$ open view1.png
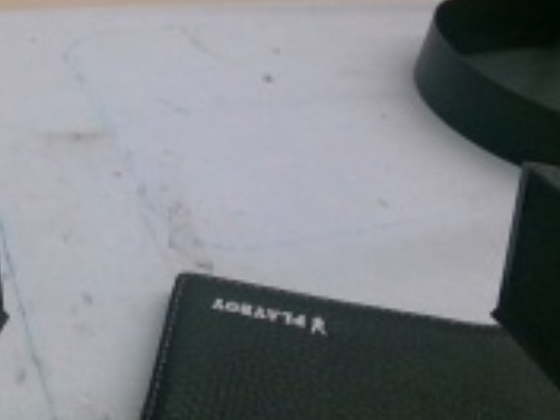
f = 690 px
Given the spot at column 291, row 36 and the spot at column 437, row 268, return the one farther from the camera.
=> spot at column 291, row 36
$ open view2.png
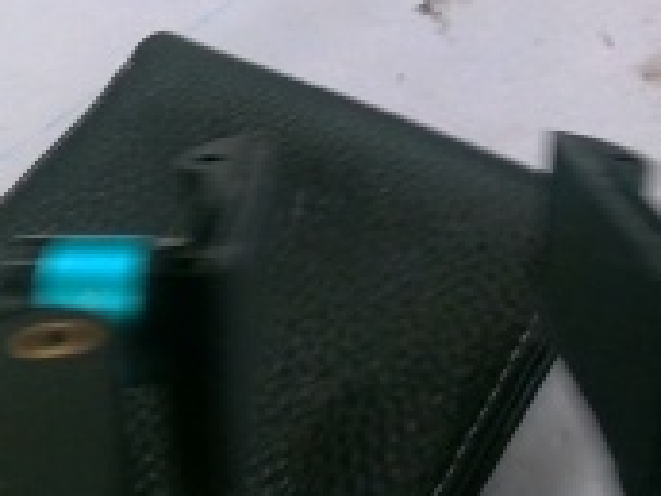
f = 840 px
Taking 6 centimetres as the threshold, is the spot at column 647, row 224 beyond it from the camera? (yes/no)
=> yes
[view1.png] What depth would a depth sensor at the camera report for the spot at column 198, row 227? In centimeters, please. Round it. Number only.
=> 25
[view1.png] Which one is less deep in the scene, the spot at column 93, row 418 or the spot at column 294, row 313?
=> spot at column 93, row 418
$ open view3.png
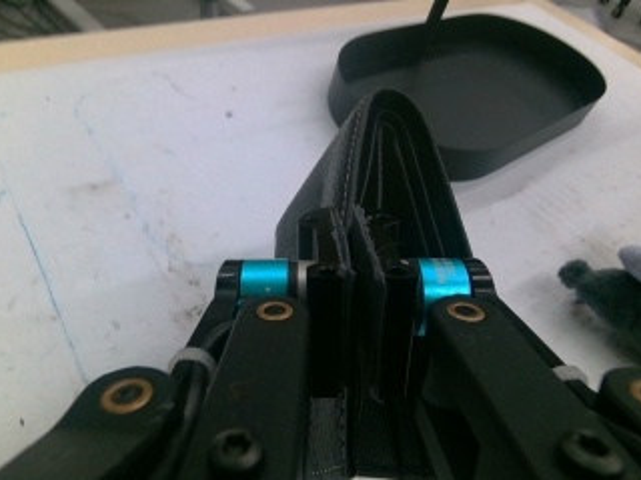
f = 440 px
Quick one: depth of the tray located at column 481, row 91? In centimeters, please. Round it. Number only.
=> 41
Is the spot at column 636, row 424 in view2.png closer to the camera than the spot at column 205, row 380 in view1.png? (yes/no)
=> yes
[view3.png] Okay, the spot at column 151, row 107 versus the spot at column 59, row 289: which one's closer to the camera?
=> spot at column 59, row 289
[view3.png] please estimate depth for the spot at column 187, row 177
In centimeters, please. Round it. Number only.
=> 27
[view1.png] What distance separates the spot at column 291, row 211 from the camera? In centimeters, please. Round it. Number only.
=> 27
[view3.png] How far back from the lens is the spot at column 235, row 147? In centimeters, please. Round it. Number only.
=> 29
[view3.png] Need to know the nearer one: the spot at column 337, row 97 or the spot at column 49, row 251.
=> spot at column 49, row 251
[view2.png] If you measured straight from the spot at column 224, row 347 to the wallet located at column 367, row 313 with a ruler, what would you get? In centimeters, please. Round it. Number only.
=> 4
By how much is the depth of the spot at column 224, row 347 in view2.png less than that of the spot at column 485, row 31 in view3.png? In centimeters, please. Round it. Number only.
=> 38
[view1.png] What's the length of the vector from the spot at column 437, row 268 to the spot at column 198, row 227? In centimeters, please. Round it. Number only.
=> 9
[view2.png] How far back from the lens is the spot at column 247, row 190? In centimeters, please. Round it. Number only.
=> 9
